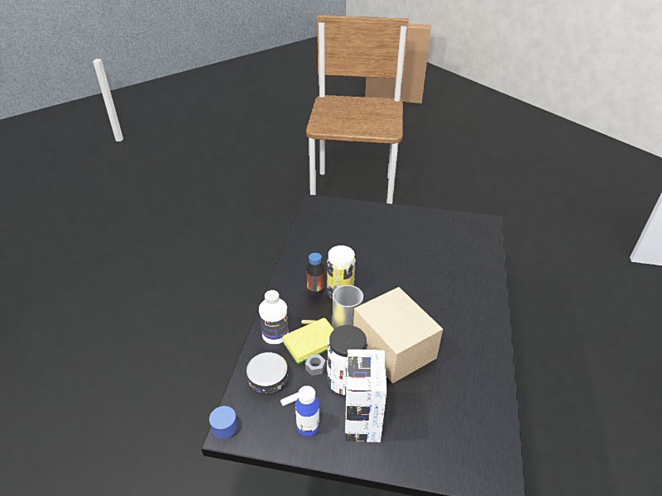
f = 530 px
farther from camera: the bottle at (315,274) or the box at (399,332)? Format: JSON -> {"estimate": "bottle"}
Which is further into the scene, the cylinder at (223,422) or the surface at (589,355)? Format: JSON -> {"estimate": "surface at (589,355)"}
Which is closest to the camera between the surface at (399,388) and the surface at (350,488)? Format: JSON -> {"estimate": "surface at (399,388)"}
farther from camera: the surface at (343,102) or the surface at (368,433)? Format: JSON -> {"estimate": "surface at (343,102)"}
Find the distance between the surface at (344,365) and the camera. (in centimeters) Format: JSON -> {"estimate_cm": 103.3}
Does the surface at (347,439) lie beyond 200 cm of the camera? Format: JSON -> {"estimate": false}
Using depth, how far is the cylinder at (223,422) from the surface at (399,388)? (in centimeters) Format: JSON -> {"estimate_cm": 36.4}
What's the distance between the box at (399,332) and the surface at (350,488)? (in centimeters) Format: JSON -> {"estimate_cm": 77.2}
